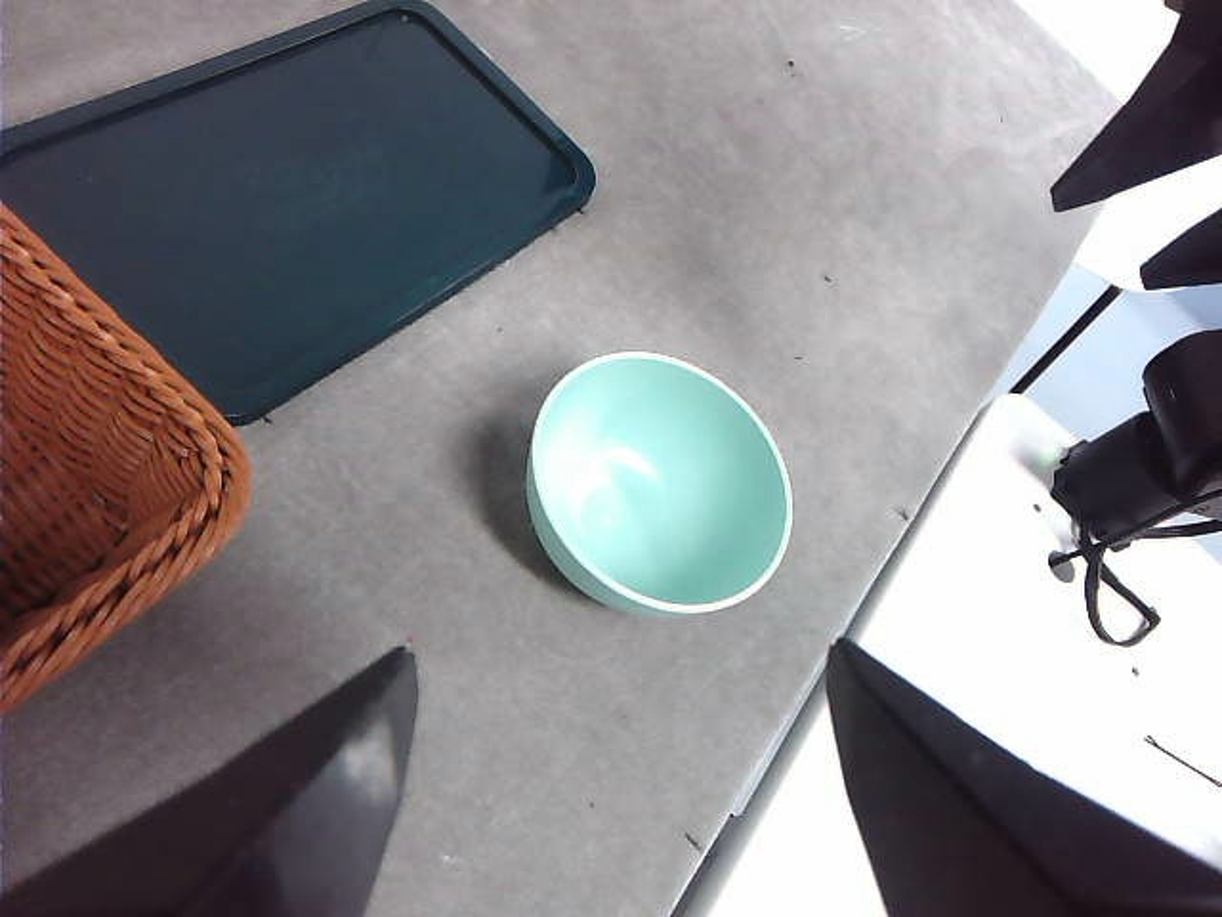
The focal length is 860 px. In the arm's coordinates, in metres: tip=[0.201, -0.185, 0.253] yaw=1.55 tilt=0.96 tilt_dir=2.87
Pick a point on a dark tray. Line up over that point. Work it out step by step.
Dark tray: at (270, 190)
Where the gripper would land: (414, 876)
Offset right in the image ≈ -0.105 m
Offset up in the image ≈ 0.286 m
Image right, in the arm's axes = (cos(yaw), sin(yaw)) = (cos(1.55), sin(1.55)) = (0.021, 1.000)
Image up, in the arm's axes = (-sin(yaw), cos(yaw)) = (-1.000, 0.021)
Move = offset right · image right + offset up · image up = -0.105 · (0.021, 1.000) + 0.286 · (-1.000, 0.021) = (-0.288, -0.099) m
New position = tip + move = (0.201, -0.185) + (-0.288, -0.099) = (-0.087, -0.284) m
Distance to move = √((-0.288)² + (-0.099)²) = 0.305 m
Lined up to begin with (within 0.02 m)? 0.305 ≥ 0.02, so no
